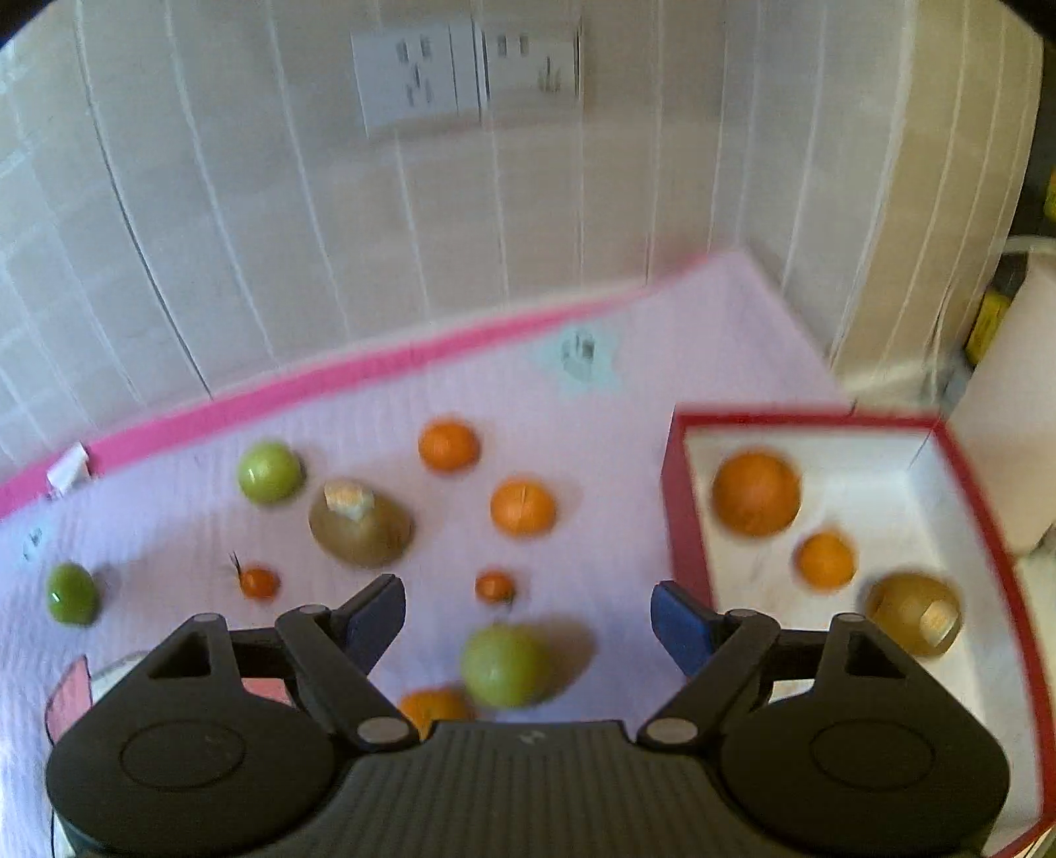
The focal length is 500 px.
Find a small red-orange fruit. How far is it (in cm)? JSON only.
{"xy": [495, 586], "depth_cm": 27.3}
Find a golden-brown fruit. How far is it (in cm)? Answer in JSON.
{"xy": [915, 612], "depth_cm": 20.8}
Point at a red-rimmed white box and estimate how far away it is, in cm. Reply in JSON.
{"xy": [687, 528], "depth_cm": 26.1}
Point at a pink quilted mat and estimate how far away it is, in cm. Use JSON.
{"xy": [634, 396], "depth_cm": 37.5}
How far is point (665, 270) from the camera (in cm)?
46.4
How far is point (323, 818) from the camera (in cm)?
3.9
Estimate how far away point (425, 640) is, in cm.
26.9
